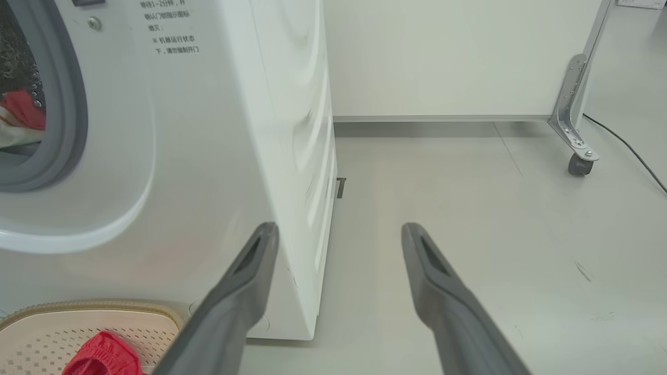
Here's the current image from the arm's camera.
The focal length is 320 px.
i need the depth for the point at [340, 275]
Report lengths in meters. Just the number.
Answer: 0.568
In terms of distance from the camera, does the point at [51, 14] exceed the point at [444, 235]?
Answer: no
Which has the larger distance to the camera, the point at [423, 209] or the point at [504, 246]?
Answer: point at [423, 209]
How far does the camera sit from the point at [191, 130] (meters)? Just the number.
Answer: 0.242
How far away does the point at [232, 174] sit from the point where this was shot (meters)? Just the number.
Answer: 0.265
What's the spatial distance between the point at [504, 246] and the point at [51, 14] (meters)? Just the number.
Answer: 0.683
